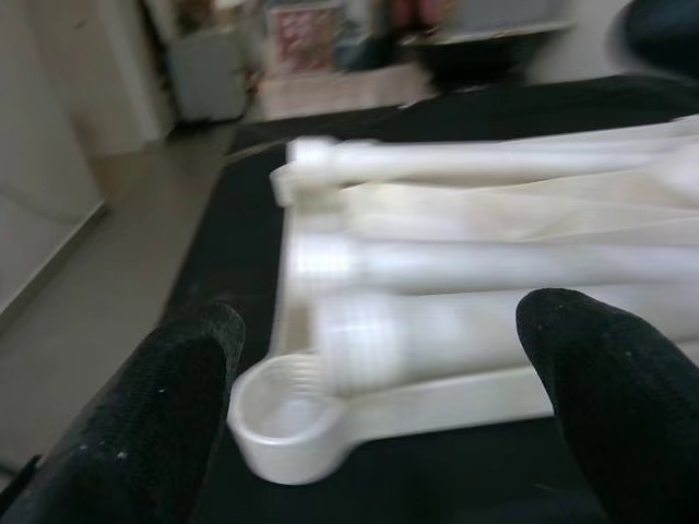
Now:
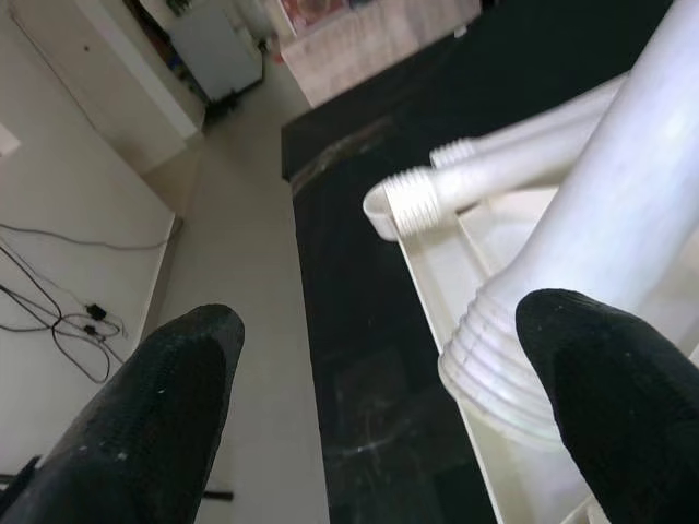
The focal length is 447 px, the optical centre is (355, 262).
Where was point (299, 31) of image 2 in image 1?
[283, 72]
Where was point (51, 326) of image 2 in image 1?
out of view
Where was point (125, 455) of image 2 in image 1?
on the gripper
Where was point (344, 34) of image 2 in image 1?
[320, 89]
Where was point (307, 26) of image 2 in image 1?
[291, 72]
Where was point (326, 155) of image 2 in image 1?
[264, 147]
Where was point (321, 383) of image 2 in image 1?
[186, 275]
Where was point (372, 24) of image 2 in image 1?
[346, 91]
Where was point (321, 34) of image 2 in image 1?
[301, 82]
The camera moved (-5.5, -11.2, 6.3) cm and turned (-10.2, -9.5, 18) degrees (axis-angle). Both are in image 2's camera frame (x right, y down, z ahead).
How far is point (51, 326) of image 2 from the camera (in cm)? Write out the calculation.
Same point in image 1: out of view, so can't triangulate
Estimated depth ≈ 132.6 cm
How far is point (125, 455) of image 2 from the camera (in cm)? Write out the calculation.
Same point in image 1: it moves with the camera, so can't triangulate
Estimated depth ≈ 5.8 cm
